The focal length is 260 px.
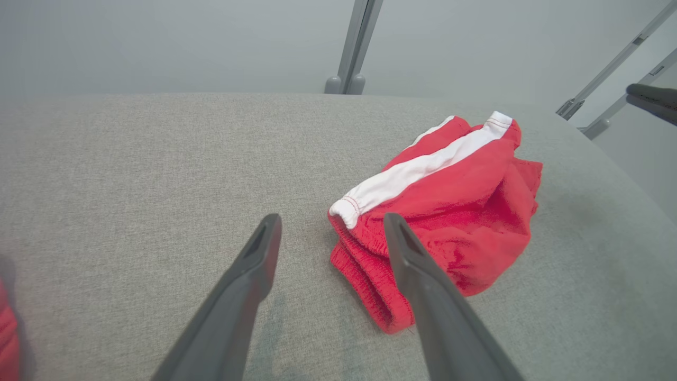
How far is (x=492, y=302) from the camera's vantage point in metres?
0.22

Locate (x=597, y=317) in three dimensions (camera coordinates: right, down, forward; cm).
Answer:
(25.6, 11.3, 24.4)

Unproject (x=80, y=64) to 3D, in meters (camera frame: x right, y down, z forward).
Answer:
(-0.468, -0.252, 0.442)

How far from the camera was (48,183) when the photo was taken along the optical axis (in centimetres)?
20.0

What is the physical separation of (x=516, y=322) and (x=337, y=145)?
0.792 feet

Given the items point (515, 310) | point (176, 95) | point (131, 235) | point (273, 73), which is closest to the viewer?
point (131, 235)

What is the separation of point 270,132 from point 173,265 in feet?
0.55

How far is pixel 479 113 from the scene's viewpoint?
44.0 cm

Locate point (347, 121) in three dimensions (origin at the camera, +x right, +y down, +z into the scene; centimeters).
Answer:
(1.1, -10.5, 33.3)

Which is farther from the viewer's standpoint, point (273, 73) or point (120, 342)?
point (273, 73)

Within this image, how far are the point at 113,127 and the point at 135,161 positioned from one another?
0.06 metres

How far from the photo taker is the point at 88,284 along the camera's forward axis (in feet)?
0.54

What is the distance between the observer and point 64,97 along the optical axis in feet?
0.86

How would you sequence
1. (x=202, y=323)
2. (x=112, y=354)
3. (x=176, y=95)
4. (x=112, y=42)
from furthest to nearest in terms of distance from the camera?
(x=112, y=42) → (x=176, y=95) → (x=112, y=354) → (x=202, y=323)

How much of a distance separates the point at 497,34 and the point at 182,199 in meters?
0.87

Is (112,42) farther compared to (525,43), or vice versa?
(525,43)

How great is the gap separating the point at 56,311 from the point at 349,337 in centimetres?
18.8

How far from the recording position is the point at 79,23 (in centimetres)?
39.6

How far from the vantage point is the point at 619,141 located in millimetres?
955

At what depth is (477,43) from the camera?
0.70m

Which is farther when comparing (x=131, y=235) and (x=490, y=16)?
(x=490, y=16)

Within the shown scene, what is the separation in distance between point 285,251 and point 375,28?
59.7 cm

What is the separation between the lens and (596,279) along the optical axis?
27.0cm
